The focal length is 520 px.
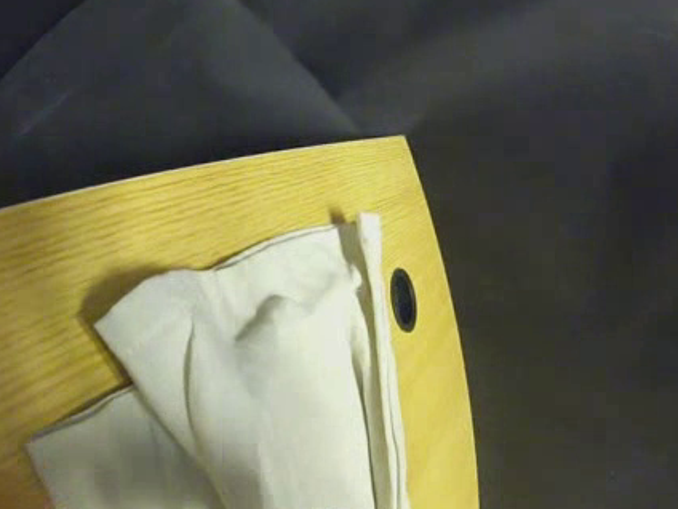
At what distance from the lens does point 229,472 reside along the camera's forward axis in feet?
0.606

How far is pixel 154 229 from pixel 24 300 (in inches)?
2.86

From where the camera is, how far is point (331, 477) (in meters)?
0.261

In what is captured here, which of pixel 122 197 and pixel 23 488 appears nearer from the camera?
pixel 23 488

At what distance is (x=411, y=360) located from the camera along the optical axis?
42.0 centimetres

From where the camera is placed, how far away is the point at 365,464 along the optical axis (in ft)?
0.972

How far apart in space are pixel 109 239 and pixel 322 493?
0.617ft

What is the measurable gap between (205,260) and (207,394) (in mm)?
77

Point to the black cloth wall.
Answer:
[614,207]

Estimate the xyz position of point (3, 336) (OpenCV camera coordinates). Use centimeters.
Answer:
(-10.6, 2.9, 13.6)

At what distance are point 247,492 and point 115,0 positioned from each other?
1.394 feet

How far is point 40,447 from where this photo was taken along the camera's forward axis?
0.135 metres

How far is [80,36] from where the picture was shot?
378 millimetres

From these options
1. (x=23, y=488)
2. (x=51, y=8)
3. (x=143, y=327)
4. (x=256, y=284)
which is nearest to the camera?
(x=23, y=488)

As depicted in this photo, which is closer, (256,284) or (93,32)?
(256,284)

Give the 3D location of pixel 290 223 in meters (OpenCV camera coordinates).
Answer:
(-0.028, -0.021, 0.304)

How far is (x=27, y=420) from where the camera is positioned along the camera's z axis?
135 millimetres

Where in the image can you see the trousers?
(245, 431)

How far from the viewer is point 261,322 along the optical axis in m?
0.240
